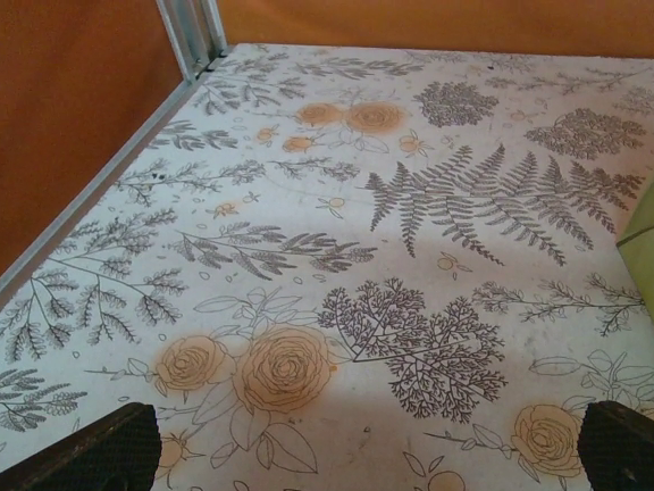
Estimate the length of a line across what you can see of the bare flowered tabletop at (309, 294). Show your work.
True size ≈ 29.9 cm
Opposite edges: (14, 294), (638, 294)
Size in the image = 638 - 14 = 624 px
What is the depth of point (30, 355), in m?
0.195
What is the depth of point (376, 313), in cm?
20.0
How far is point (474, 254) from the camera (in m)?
0.220
